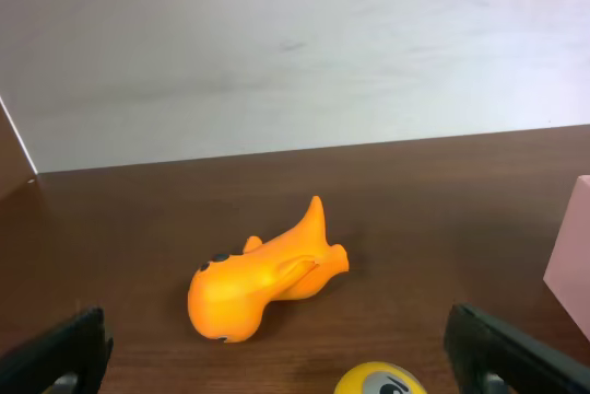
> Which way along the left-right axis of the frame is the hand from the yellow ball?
left
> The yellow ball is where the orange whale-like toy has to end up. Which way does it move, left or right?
right
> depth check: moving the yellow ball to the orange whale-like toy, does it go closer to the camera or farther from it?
farther
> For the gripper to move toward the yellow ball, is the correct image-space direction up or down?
down
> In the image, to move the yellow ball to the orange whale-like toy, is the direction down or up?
up
